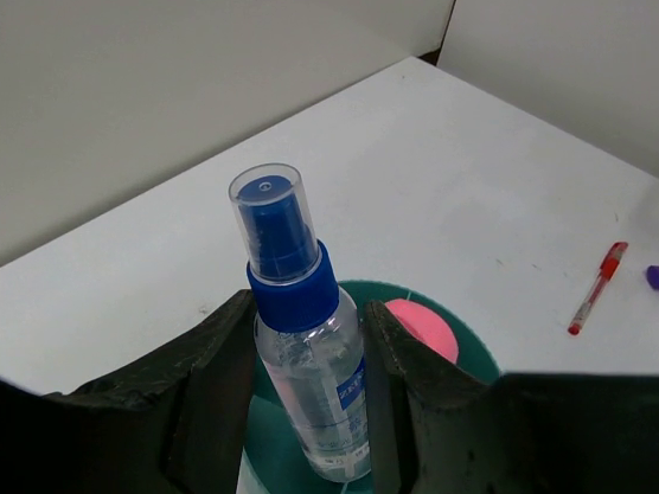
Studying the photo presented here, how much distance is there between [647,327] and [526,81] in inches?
16.51

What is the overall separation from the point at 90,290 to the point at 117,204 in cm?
10.5

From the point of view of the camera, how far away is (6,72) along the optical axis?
0.978 ft

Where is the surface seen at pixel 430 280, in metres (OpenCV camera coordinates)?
(0.092, 0.030, 0.423)

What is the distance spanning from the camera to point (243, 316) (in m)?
0.125

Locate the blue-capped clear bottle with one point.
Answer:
(306, 347)

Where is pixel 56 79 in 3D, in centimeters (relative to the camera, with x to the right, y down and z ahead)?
(-19.2, -11.7, 32.5)

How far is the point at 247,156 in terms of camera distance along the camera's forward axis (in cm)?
50.3

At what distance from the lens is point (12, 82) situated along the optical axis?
30.4 centimetres

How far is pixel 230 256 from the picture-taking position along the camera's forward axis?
0.411 metres

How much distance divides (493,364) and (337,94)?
45.0cm

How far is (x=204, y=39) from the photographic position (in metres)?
0.405

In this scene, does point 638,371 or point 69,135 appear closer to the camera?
point 69,135

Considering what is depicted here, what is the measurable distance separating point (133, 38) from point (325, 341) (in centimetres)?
32.1

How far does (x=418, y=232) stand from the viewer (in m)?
0.463

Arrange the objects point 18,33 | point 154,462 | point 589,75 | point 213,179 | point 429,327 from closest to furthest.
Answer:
point 154,462
point 429,327
point 18,33
point 213,179
point 589,75

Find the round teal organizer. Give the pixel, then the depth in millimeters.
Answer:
[473,354], 276 millimeters

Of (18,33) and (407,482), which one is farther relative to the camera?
(18,33)

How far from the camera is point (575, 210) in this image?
521 millimetres
